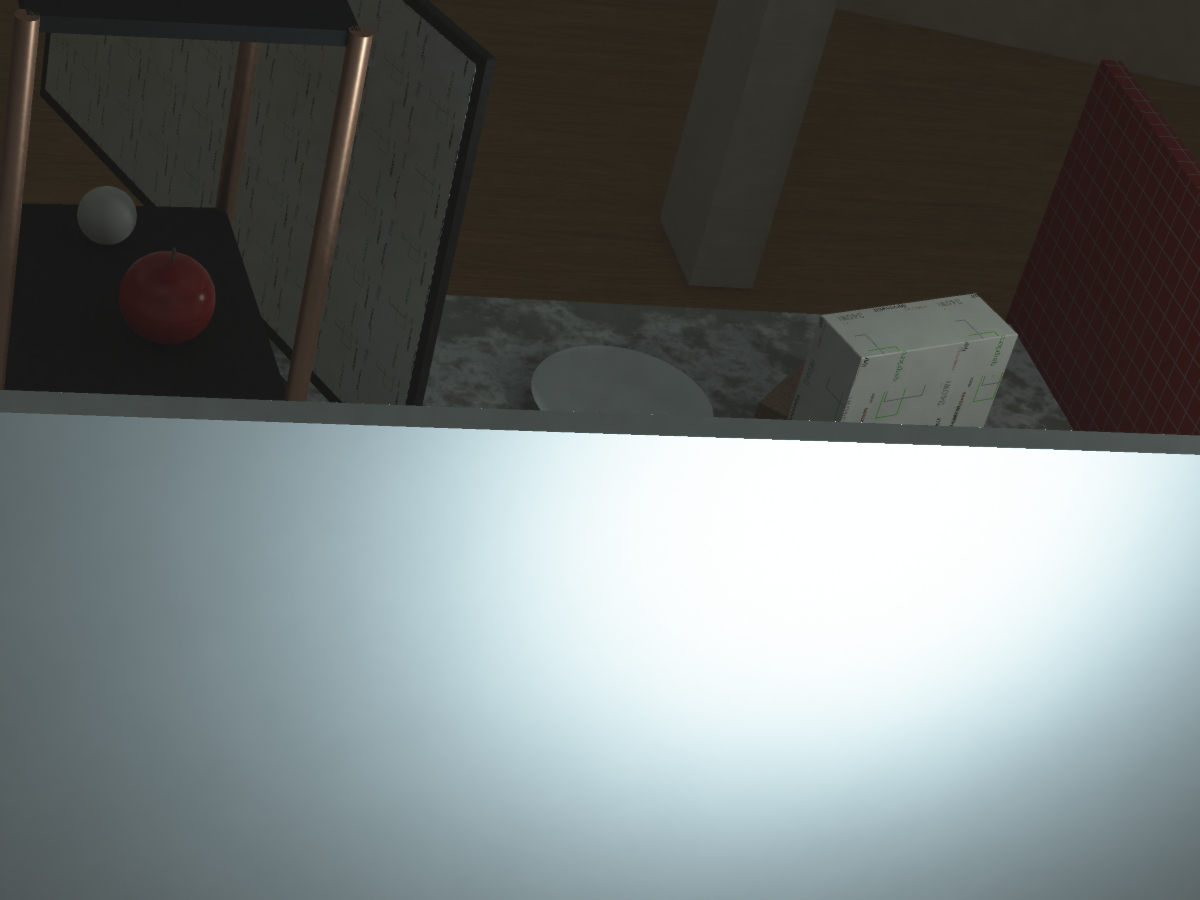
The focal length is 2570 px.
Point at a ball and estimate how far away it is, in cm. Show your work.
Position in the image: (107, 215)
Edge pixels: (86, 194), (127, 236)
Span in the image = √((127 - 86)² + (236 - 194)²) = 59 px
Physical span ≈ 3.9 cm
Depth = focal length · physical span / span in the image = 2570 · 3.9 / 59 = 169.9 cm
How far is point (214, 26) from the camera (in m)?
1.461
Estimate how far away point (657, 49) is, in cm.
436.3
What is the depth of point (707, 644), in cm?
158.7
